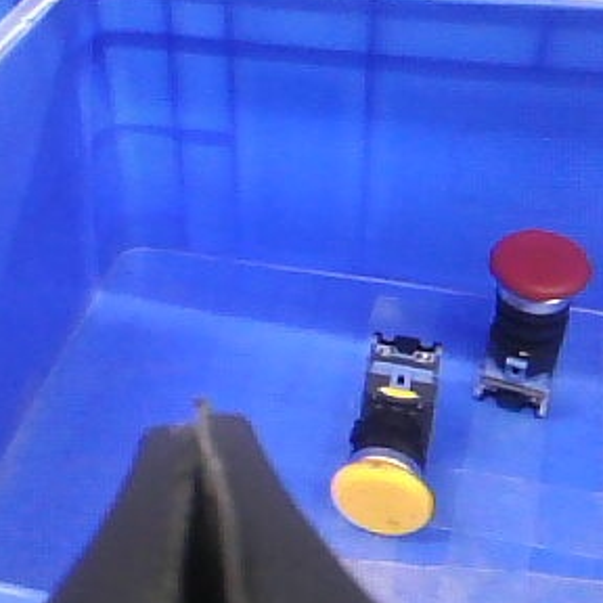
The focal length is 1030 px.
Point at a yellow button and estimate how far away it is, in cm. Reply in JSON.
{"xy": [382, 493], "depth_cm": 39.6}
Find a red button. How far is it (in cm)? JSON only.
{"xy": [534, 262], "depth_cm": 41.2}
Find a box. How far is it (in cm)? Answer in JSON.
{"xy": [191, 179], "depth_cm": 51.4}
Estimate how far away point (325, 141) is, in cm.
47.6
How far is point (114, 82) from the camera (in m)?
0.491
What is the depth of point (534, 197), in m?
0.462
